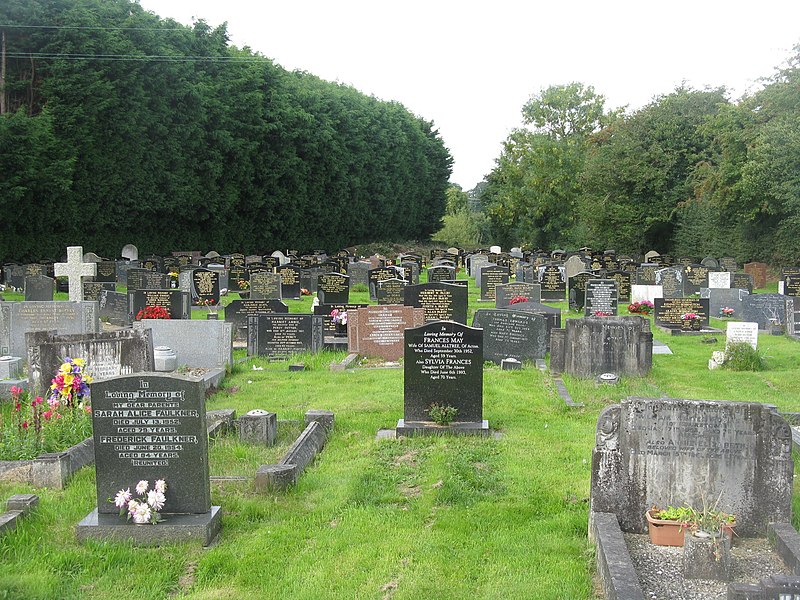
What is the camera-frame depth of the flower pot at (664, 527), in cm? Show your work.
Edges: (647, 528), (684, 528)
True span across the view ≈ 27.9 cm
Span in pixels = 684 − 647 = 37 px
Focal length ≈ 860 px
Distance = focal length × true span ÷ span in pixels = 860 × 27.9 ÷ 37 = 648.5 cm
